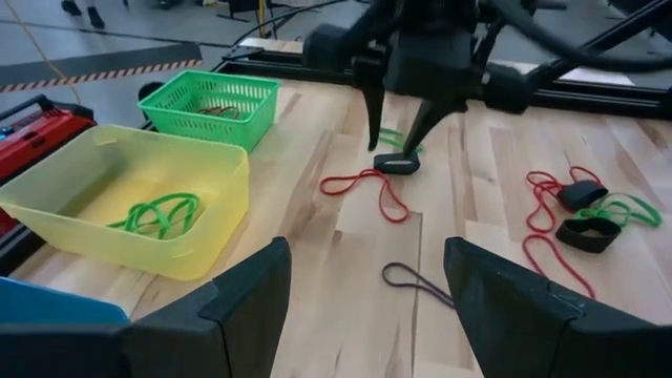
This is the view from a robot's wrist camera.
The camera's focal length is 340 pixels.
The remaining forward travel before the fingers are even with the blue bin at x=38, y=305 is 0.096 meters.
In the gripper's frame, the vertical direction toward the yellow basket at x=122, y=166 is down.
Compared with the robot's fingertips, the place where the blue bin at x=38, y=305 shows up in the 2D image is lower.
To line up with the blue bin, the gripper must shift left.
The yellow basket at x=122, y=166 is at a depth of 0.389 meters.
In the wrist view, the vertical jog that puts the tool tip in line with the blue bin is 0.098 meters down.
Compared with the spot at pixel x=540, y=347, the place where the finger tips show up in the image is higher.
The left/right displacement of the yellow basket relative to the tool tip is 0.261 meters left.
